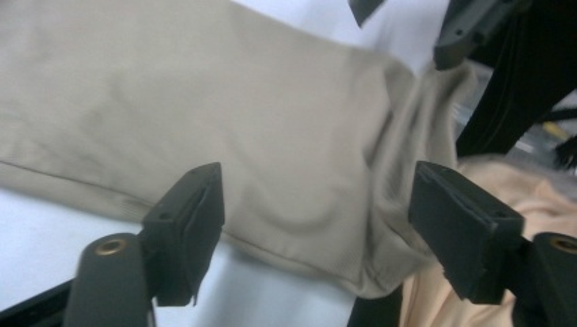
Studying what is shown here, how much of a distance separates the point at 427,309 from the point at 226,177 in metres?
0.162

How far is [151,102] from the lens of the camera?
166mm

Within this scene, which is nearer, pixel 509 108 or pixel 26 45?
pixel 26 45

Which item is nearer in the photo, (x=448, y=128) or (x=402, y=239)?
(x=402, y=239)

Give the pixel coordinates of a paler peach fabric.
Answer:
[490,184]

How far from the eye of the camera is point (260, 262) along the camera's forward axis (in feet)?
0.443

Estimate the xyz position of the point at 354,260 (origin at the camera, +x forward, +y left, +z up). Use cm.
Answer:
(12.8, -2.9, -4.2)

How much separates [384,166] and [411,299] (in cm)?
11.1

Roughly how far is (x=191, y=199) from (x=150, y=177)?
0.251 feet

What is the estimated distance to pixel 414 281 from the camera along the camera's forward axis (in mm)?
210

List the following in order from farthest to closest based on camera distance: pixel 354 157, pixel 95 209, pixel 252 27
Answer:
1. pixel 252 27
2. pixel 354 157
3. pixel 95 209

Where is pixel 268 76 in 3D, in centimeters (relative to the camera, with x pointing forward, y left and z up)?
(18.8, 1.3, 5.5)

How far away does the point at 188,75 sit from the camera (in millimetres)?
178

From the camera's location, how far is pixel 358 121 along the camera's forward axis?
175mm

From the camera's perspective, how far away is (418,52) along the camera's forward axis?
241 mm

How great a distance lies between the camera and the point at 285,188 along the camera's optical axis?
0.147m

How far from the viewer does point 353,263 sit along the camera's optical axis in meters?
0.127

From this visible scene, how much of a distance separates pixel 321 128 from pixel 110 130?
0.112 meters
